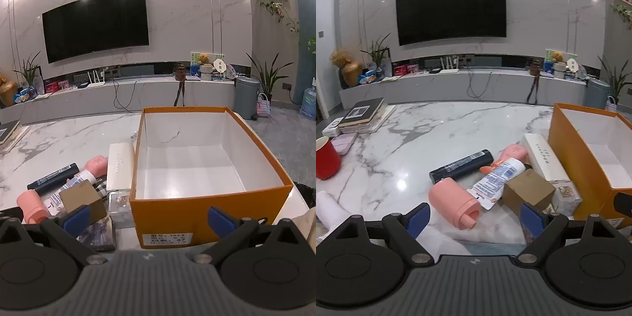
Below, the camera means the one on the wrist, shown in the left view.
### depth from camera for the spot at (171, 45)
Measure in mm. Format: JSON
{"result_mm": 1675}

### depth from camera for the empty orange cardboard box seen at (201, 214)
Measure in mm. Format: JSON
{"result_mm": 207}

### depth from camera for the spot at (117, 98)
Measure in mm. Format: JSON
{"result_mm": 1776}

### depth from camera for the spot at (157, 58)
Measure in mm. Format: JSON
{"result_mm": 1771}

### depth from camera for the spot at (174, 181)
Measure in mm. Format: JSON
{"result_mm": 380}

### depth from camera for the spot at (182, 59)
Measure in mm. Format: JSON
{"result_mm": 1772}

